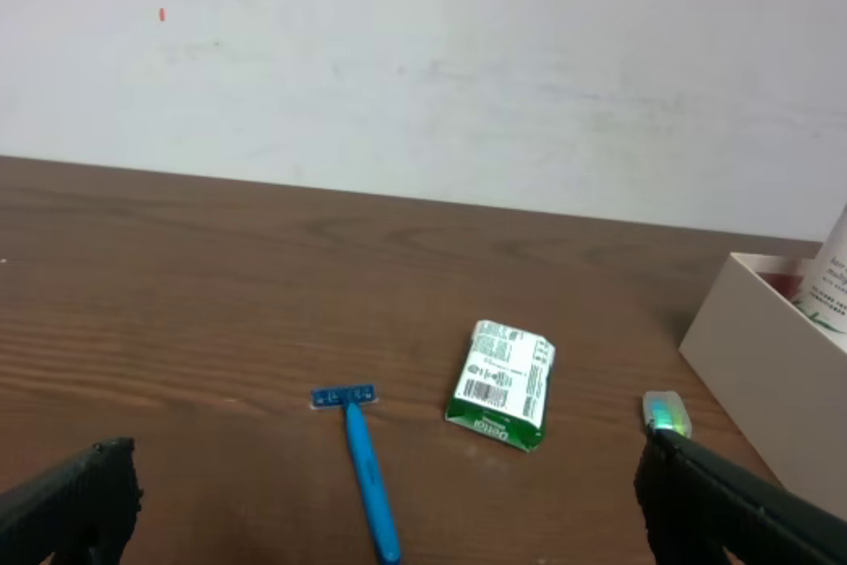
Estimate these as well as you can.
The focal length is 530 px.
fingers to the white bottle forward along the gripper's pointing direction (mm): 197
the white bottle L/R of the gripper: right
